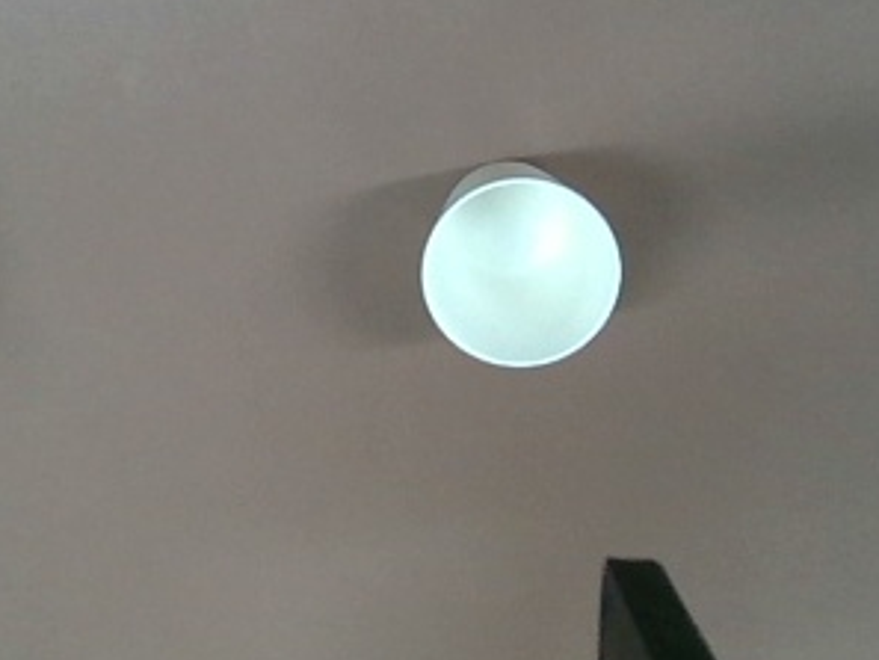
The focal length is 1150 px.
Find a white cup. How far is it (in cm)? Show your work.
Pixel: (519, 250)
Edge pixels: (437, 228), (609, 314)
Size in the image = sqrt((609 - 437)**2 + (314 - 228)**2) = 192 px
Actual size ~ 7.7 cm
Distance from the camera = focal length * actual size / size in the image = 1150 * 7.7 / 192 = 46.1 cm
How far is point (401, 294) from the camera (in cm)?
54.1
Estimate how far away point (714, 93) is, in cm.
50.9
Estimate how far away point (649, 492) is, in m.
0.555
